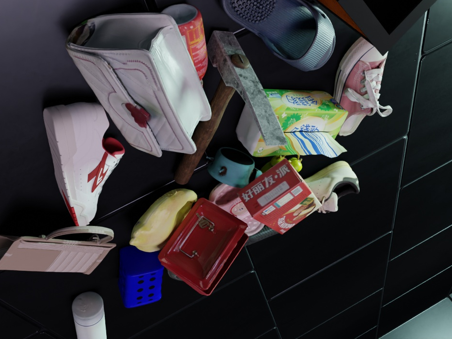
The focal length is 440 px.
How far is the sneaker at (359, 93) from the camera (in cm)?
86.8
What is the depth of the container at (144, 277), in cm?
95.2
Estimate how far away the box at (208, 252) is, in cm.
90.4
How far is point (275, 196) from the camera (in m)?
0.86
